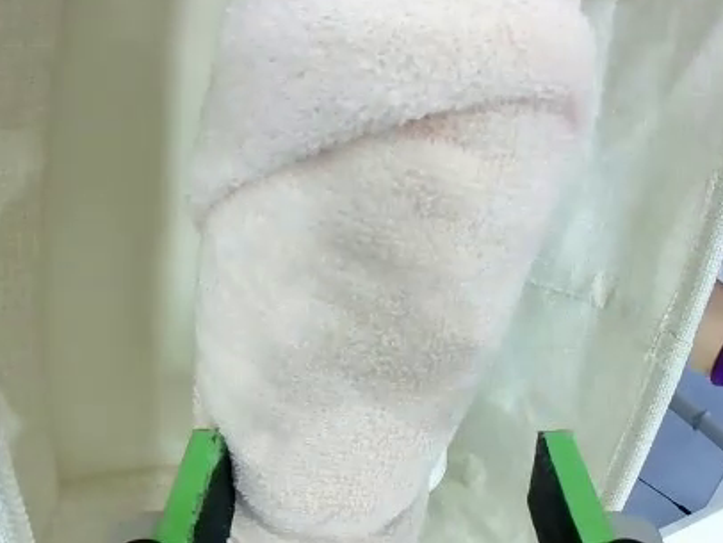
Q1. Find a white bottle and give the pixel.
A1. This photo doesn't show any white bottle.

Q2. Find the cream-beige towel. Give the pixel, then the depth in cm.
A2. (376, 219), 10.9 cm

